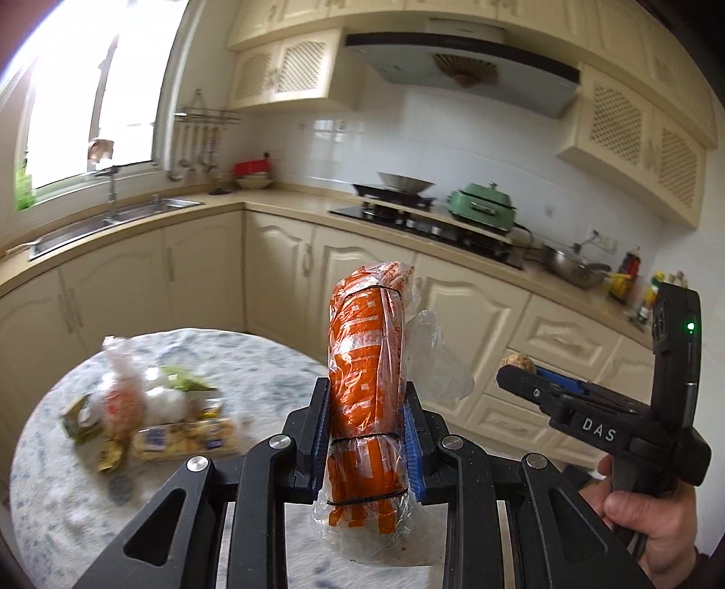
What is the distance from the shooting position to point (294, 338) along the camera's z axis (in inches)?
57.01

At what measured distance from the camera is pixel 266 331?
1.515 metres

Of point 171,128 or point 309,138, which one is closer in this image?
point 171,128

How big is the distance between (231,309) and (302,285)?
434 millimetres

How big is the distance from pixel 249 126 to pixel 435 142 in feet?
4.063

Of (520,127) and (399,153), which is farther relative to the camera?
(399,153)

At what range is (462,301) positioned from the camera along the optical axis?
1022 millimetres

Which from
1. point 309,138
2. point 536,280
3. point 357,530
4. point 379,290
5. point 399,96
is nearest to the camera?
point 357,530

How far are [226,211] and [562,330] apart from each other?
1457 mm

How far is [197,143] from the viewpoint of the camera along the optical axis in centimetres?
128.5

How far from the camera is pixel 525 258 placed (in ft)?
3.741

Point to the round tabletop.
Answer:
[254, 358]

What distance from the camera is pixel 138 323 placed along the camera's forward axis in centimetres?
88.8

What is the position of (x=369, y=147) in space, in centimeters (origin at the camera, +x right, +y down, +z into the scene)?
(2.5, -94.3, 142.7)

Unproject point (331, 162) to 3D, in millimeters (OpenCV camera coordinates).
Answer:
(-203, -923, 1554)

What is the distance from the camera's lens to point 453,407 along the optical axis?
4.042 ft

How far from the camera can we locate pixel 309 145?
1558 millimetres

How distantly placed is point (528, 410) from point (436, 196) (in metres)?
1.133
